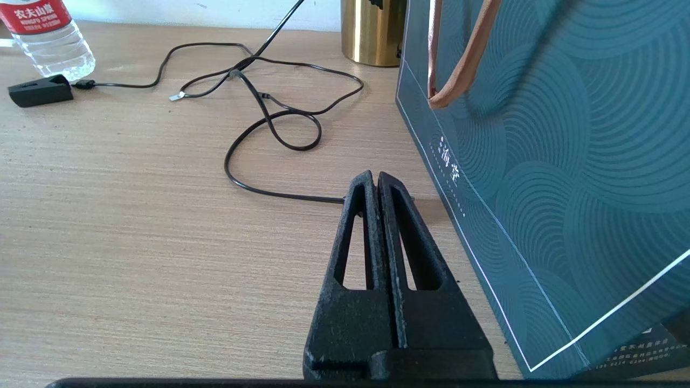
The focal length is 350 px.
How much extra depth does the surface at (412,73) have over the surface at (648,51) in meters?
=> Approximately 0.205 m
How much extra depth does the surface at (304,36) have over the surface at (491,282) in meters?
=> Approximately 0.303 m
How much extra depth does the surface at (71,147) have over the surface at (174,201) in meters?
=> Approximately 0.056 m
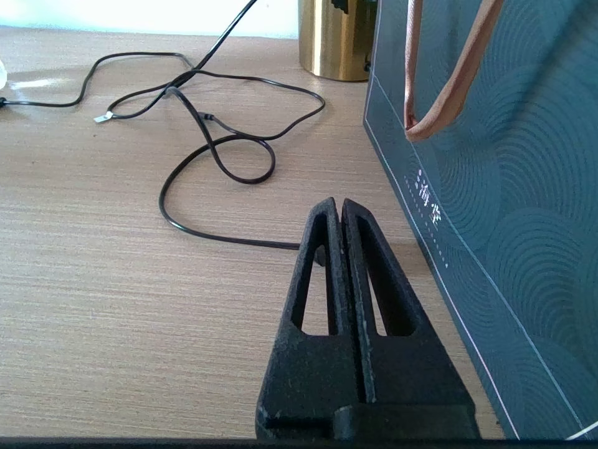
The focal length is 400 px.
How much extra depth does the surface at (1,390) have over the dark patterned bag near (560,186) in meters?
=> Approximately 0.075 m
How much extra depth does the surface at (70,68) have over the surface at (280,244) in meters?
=> Approximately 0.203 m
